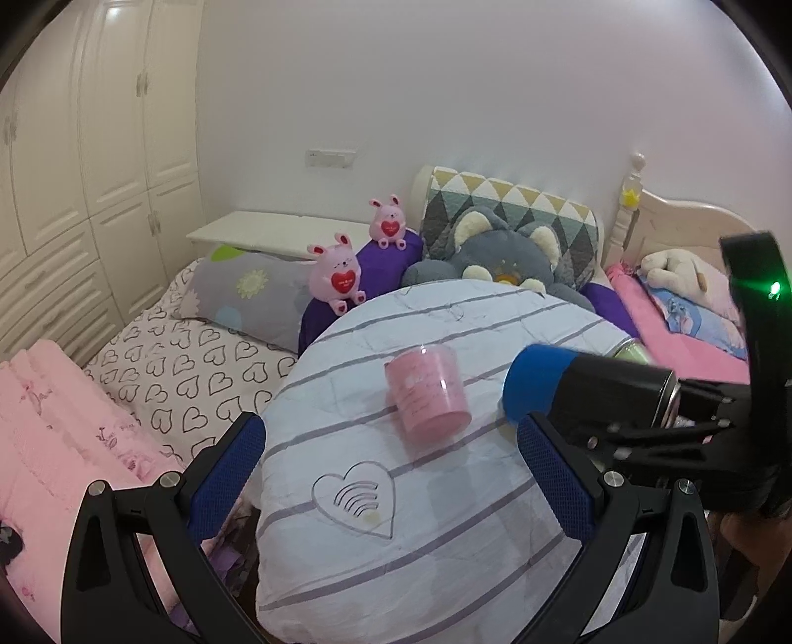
further back: the pink cup or the table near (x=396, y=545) ... pink cup
true width of the pink cup (cm) ... 6
